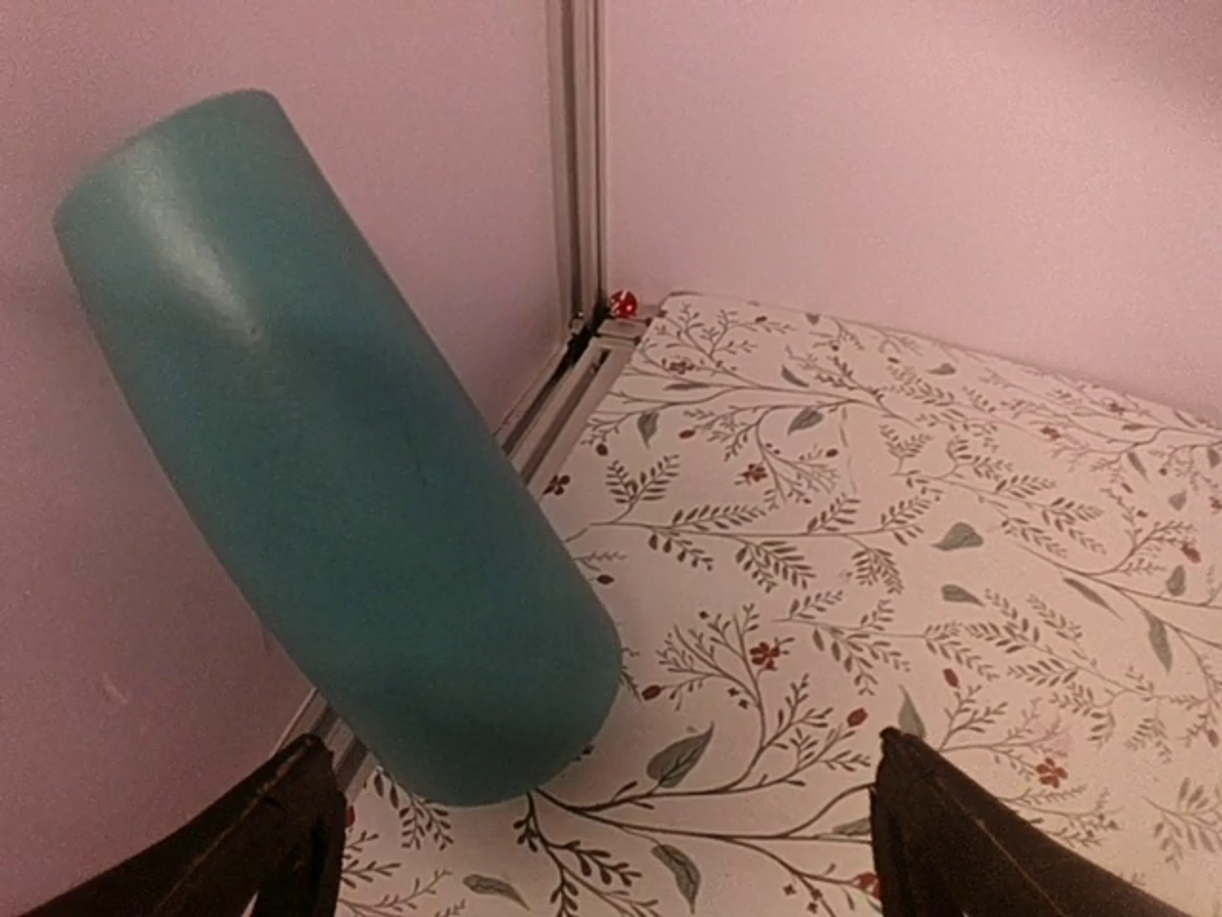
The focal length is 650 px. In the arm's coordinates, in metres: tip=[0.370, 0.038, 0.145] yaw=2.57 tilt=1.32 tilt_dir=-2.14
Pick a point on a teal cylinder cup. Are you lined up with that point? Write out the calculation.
Teal cylinder cup: at (312, 428)
Going straight down, the gripper lands at: (603, 915)
Offset right in the picture ≈ -0.068 m
Offset up in the picture ≈ 0.071 m
Picture right, in the arm's axes = (cos(yaw), sin(yaw)) = (cos(2.57), sin(2.57)) = (-0.841, 0.541)
Picture up, in the arm's axes = (-sin(yaw), cos(yaw)) = (-0.541, -0.841)
Move = offset right * picture right + offset up * picture up = -0.068 * (-0.841, 0.541) + 0.071 * (-0.541, -0.841) = (0.019, -0.096) m
New position = tip + move = (0.370, 0.038) + (0.019, -0.096) = (0.389, -0.058) m
Length of the move = sqrt(0.019^2 + (-0.096)^2) = 0.098 m
Lined up (within 0.02 m)? 0.098 >= 0.02, so no
